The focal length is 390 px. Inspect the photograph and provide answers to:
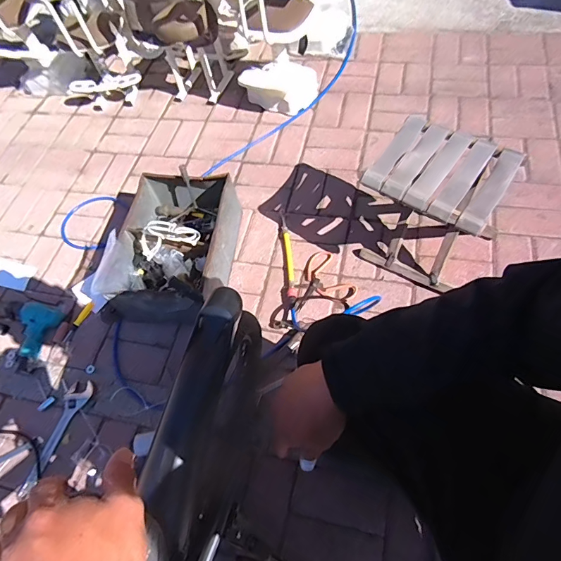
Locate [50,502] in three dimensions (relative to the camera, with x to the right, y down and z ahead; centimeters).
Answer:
(-17.1, 16.5, 29.1)

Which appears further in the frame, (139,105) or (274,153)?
(139,105)

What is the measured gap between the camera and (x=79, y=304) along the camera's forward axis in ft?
3.730

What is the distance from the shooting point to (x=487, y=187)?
0.867 metres

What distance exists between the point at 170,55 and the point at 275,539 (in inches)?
65.21

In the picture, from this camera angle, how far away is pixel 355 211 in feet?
3.973

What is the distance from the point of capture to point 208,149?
4.733 ft

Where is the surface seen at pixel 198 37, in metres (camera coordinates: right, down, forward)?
(-0.271, -0.806, 1.327)

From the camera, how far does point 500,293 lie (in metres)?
0.400

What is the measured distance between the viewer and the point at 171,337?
1050 millimetres

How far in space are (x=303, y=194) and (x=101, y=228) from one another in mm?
665

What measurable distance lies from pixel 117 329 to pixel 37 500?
0.829 metres

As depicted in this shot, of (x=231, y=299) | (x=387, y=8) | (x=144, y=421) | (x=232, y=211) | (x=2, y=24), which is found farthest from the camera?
(x=387, y=8)

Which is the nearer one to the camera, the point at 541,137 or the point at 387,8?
the point at 541,137

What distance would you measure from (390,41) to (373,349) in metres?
1.609

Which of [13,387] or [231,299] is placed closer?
[231,299]

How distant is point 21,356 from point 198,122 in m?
1.002

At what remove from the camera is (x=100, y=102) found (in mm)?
1599

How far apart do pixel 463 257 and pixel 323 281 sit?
39.0 centimetres

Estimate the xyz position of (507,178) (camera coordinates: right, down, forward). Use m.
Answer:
(0.497, -0.222, 0.863)

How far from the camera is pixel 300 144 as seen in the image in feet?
4.505

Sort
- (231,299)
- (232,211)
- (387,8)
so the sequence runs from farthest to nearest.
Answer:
(387,8)
(232,211)
(231,299)

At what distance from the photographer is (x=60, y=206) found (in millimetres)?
1354
